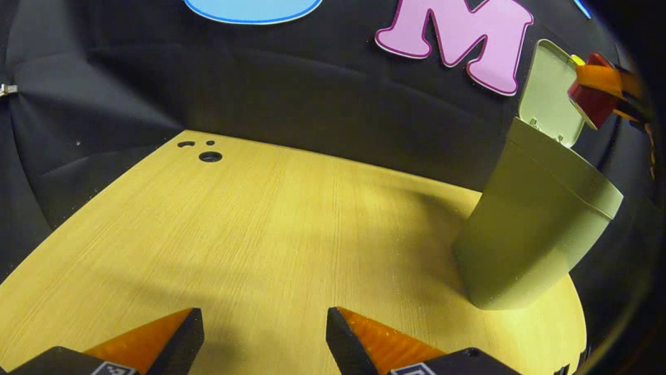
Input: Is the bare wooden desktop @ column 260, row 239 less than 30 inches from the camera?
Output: yes
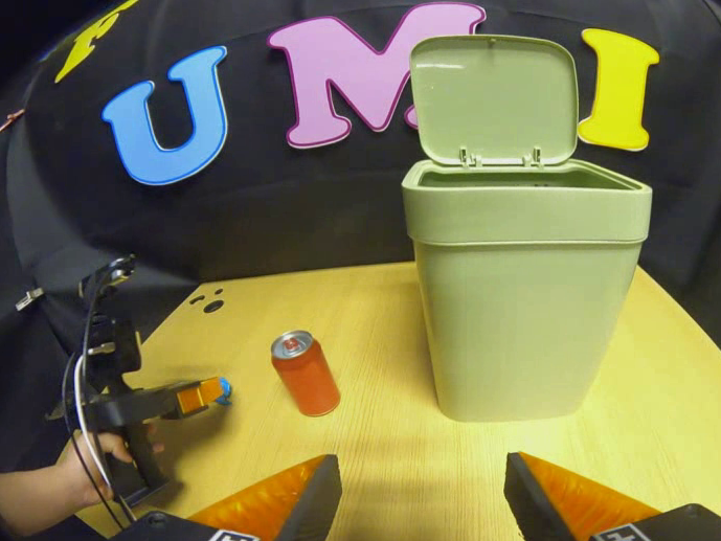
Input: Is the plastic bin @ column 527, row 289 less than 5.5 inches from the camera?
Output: no
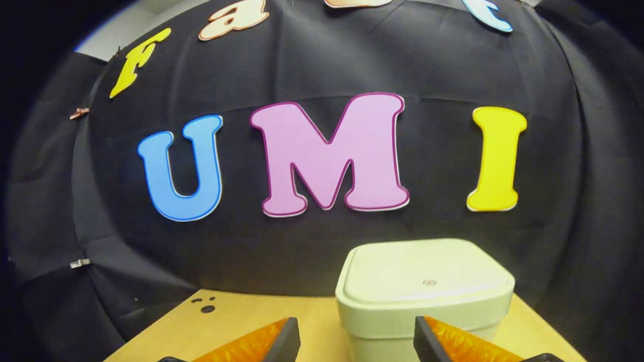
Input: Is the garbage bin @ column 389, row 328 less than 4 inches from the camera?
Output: no
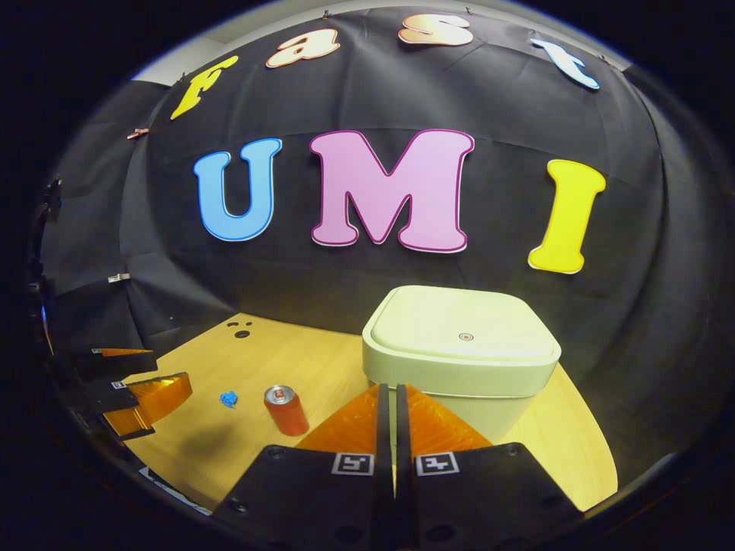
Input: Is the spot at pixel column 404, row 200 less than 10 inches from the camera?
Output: no
